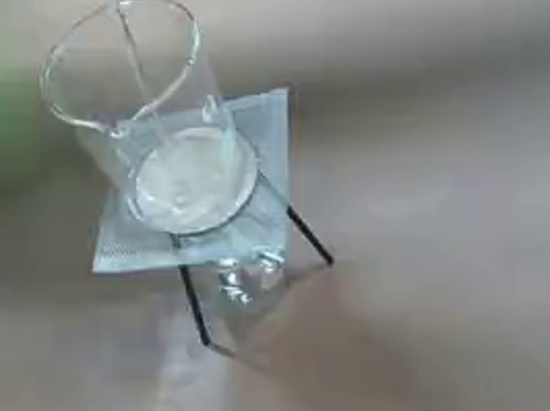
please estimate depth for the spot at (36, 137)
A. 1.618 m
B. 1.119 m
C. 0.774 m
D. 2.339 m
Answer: C
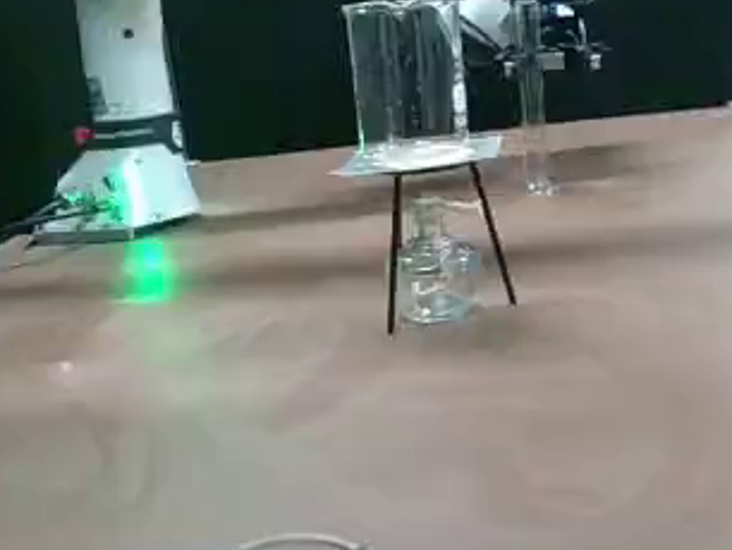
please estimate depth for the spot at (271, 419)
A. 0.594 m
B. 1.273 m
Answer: A
